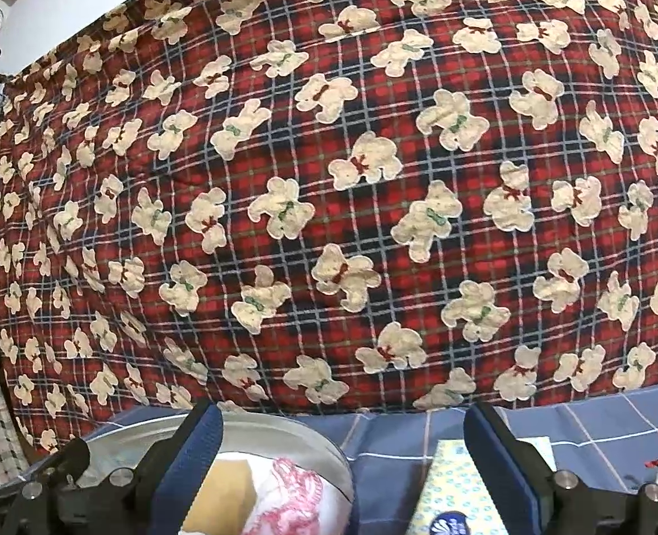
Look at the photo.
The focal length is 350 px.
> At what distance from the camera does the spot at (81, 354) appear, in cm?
53.8cm
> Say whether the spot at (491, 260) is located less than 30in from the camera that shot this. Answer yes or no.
yes
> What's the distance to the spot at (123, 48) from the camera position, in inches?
17.0in
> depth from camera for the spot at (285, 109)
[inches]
15.0in
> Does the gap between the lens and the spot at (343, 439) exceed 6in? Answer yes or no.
yes
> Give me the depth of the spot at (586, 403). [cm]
31.8cm
